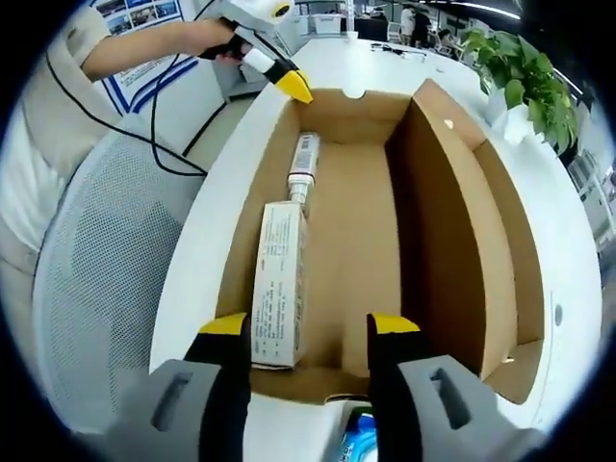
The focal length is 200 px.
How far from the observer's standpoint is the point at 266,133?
1.026 feet

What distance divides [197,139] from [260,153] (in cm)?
195.9

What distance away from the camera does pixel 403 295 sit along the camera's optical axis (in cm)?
16.8

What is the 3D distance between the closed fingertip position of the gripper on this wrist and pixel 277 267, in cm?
4.3

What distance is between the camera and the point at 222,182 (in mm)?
264

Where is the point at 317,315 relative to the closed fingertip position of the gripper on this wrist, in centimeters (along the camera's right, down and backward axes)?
(-0.3, 2.3, -4.1)

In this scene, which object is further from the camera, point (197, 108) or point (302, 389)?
point (197, 108)

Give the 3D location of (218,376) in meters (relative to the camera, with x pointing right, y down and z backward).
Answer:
(-0.033, 0.056, -0.055)

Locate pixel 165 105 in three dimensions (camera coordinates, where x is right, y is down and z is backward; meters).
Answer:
(-1.204, -1.030, -1.155)

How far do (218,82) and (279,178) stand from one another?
2.420 metres

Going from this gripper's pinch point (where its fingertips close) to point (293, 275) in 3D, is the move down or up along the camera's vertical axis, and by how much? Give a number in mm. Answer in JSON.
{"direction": "up", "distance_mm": 25}

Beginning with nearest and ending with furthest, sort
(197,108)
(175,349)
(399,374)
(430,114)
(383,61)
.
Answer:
(399,374) < (175,349) < (430,114) < (383,61) < (197,108)

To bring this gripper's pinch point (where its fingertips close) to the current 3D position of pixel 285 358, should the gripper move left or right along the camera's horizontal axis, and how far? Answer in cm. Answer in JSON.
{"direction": "left", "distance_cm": 2.5}

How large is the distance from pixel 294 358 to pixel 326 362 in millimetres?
62

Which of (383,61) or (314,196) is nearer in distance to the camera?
(314,196)

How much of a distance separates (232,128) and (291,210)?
6.569 feet

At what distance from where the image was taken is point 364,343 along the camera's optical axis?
0.153 m

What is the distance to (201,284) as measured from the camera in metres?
0.192

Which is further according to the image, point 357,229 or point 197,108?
point 197,108

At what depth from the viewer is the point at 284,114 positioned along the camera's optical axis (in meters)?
0.196

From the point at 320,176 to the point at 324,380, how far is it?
0.216 meters

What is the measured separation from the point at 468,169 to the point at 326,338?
22.1 centimetres

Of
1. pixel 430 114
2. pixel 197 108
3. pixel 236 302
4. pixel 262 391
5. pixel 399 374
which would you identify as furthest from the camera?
pixel 197 108

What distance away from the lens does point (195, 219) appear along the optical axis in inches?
9.27

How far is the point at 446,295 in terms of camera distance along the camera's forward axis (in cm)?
11.9

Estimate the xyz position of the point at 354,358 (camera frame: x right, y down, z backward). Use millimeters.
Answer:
(40, 113, -146)

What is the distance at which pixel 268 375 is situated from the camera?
0.095 m
